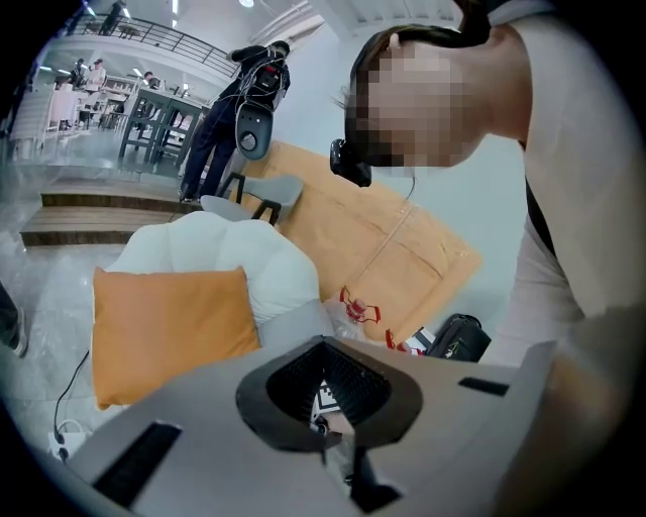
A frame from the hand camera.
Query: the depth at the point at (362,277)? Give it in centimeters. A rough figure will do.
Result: Around 81 centimeters.
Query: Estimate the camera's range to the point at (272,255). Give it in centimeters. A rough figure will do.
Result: The point at (272,255) sits about 57 centimeters away.
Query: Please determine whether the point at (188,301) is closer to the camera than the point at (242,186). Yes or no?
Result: yes
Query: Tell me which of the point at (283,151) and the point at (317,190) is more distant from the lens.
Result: The point at (283,151) is further.
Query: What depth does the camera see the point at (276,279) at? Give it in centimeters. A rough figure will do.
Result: Around 55 centimeters.
